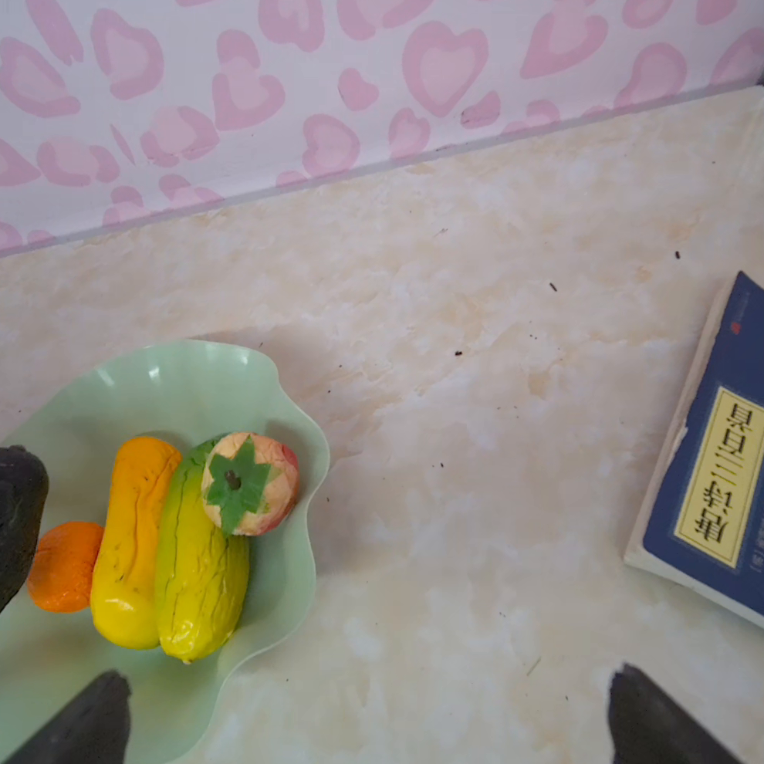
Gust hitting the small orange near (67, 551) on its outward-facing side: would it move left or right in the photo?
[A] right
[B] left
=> A
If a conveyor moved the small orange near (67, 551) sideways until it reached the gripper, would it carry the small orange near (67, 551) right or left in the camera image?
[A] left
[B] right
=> B
